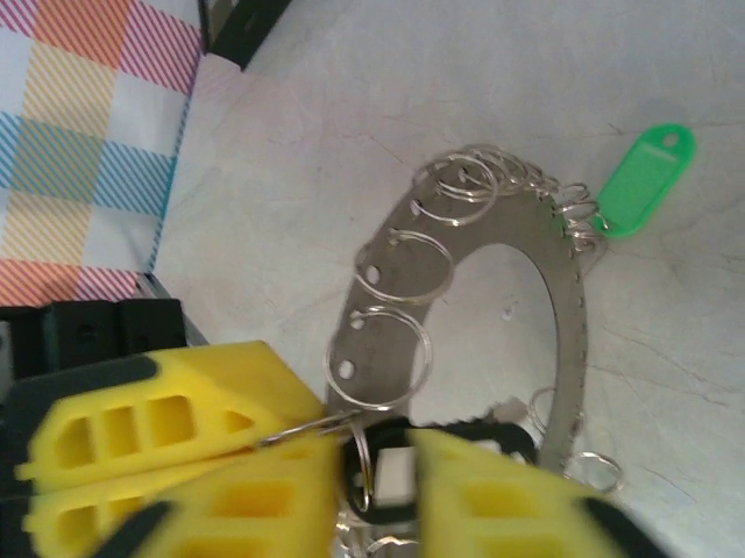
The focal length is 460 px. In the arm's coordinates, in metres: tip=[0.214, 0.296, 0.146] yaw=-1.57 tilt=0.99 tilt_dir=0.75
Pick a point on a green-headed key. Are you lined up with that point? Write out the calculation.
Green-headed key: pixel (639, 179)
Spot straight below the gripper: (377, 452)
Offset right in the picture ≈ 0.023 m
Offset up in the picture ≈ 0.090 m
Picture right, in the arm's axes = (cos(yaw), sin(yaw)) = (cos(-1.57), sin(-1.57)) = (0.001, -1.000)
Picture up, in the arm's axes = (-sin(yaw), cos(yaw)) = (1.000, 0.001)
Move = offset right * picture right + offset up * picture up = 0.023 * (0.001, -1.000) + 0.090 * (1.000, 0.001) = (0.090, -0.023) m
Target = tip + move = (0.214, 0.296) + (0.090, -0.023) = (0.304, 0.273) m
Distance to move = sqrt(0.090^2 + (-0.023)^2) = 0.093 m
Lined up (within 0.02 m)? 0.093 >= 0.02, so no
